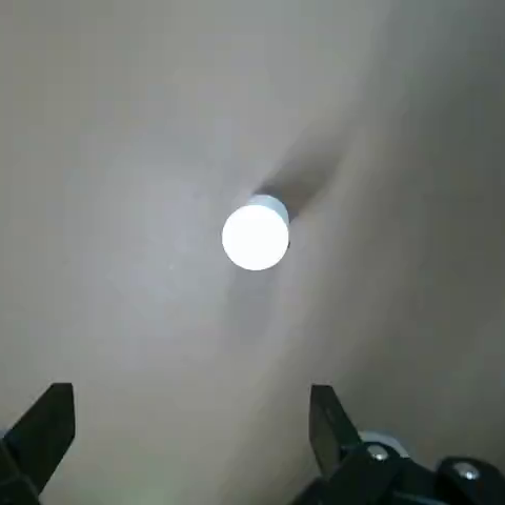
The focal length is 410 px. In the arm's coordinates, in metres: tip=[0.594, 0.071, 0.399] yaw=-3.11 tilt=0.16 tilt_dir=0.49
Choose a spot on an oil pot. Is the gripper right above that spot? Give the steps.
Oil pot: pixel (256, 235)
Spot straight below the gripper: (246, 265)
Error right in the picture ≈ 0.009 m
Error up in the picture ≈ 0.028 m
Picture right, in the arm's axes = (cos(yaw), sin(yaw)) = (cos(-3.11), sin(-3.11)) = (-1.000, -0.032)
Picture up, in the arm's axes = (-sin(yaw), cos(yaw)) = (0.032, -1.000)
Move = error right × picture right + error up × picture up = 0.009 × (-1.000, -0.032) + 0.028 × (0.032, -1.000) = (-0.008, -0.028) m
New position = tip + move = (0.594, 0.071) + (-0.008, -0.028) = (0.586, 0.043) m
Distance to move = √((-0.008)² + (-0.028)²) = 0.029 m
Lined up (within 0.02 m)? 0.029 ≥ 0.02, so no
